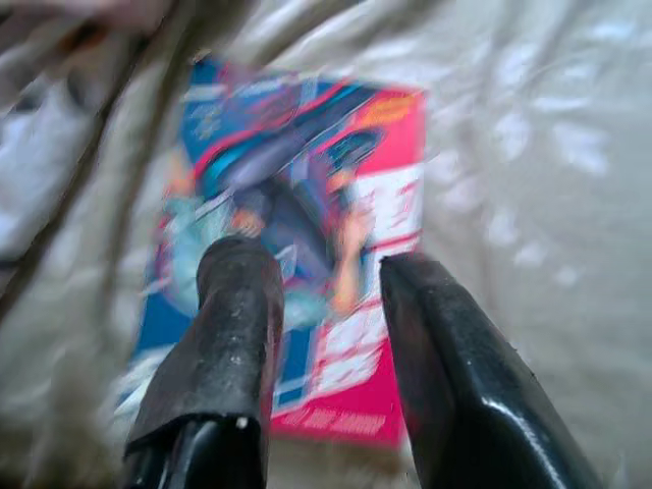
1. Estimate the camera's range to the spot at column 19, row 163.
23.4 centimeters
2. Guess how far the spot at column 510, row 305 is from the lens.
24.2 centimeters
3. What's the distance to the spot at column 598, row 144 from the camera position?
26.7 centimeters
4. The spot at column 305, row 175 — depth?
25.2 centimeters
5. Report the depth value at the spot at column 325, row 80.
26.9 centimeters
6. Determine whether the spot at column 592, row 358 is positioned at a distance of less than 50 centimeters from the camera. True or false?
true
